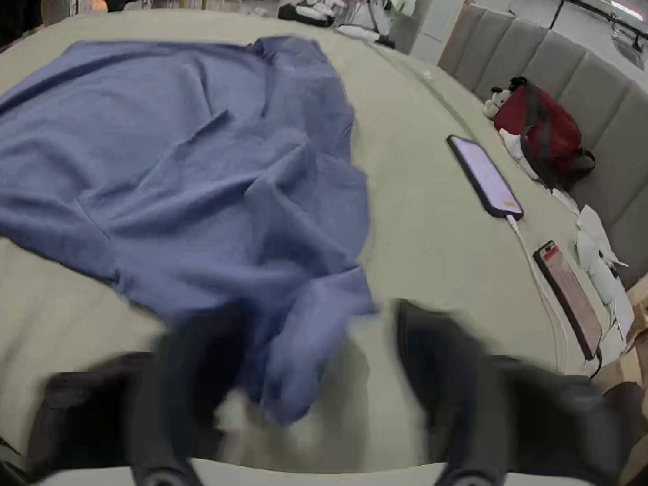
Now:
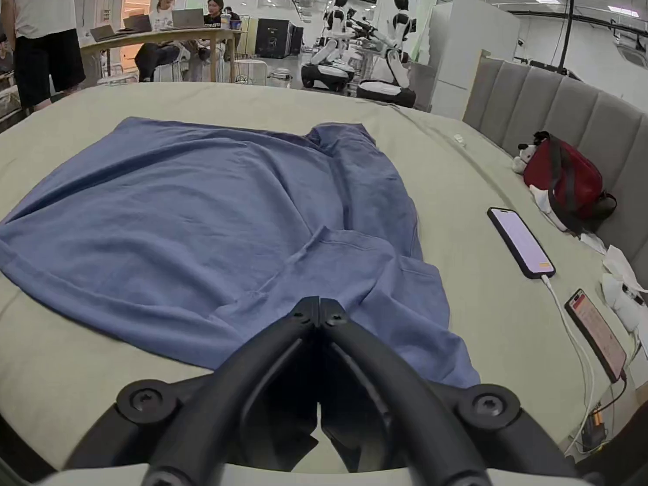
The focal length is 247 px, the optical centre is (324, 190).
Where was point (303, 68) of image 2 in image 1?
[281, 9]
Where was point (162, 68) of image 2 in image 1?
[132, 4]
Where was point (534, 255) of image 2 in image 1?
[499, 192]
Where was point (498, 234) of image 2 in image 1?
[456, 163]
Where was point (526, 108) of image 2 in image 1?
[506, 57]
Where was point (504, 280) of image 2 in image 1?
[458, 210]
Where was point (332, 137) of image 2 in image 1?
[275, 45]
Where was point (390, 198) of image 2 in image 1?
[322, 97]
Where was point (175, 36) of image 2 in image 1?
out of view
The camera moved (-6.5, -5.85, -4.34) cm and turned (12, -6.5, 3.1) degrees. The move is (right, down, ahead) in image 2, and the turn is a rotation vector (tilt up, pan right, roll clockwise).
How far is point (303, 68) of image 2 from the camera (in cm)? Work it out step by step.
In image 1: (281, 9)
Lens distortion: too large to triangulate
Estimated depth ≈ 340.1 cm
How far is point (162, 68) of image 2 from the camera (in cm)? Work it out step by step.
In image 1: (132, 4)
Lens distortion: too large to triangulate
Estimated depth ≈ 221.4 cm
